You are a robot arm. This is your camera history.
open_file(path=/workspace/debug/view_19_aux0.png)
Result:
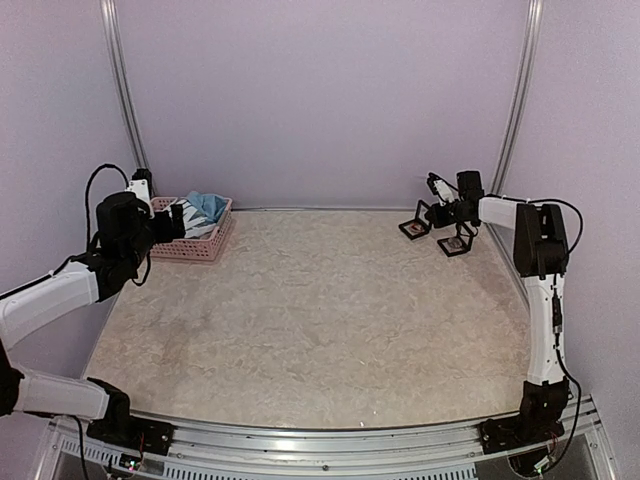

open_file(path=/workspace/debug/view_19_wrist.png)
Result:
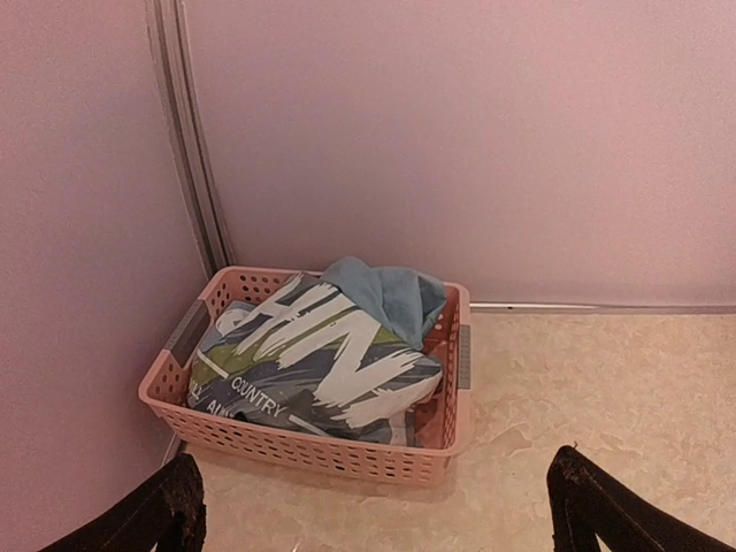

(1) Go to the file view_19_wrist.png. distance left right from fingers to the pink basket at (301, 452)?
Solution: 0.057 meters to the left
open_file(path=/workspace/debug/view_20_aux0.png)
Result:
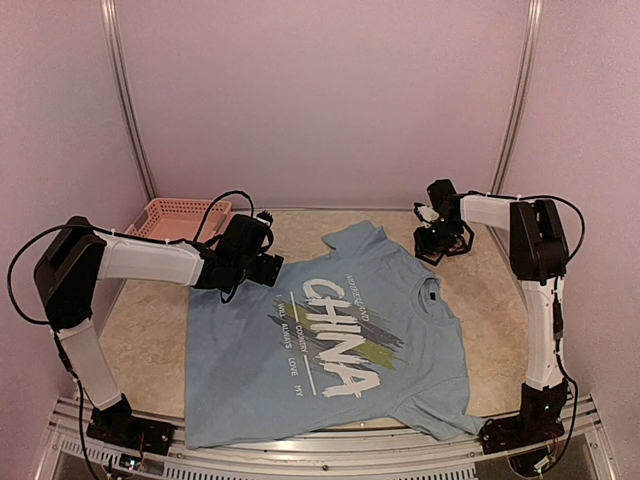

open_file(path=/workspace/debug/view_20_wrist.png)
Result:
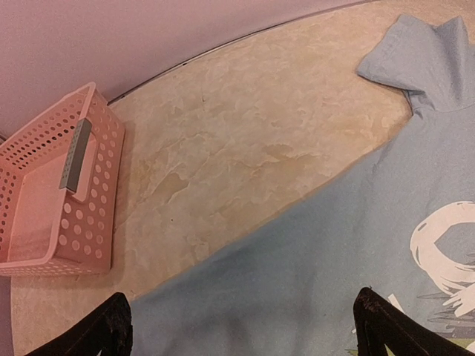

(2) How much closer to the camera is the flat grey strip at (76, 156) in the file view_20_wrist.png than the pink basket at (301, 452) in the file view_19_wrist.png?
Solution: 0.114 meters
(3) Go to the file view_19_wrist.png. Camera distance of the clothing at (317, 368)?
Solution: 0.327 meters
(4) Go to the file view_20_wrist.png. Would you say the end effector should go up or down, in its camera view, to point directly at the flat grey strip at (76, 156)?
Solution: Up
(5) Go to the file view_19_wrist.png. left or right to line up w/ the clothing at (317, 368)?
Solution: Left
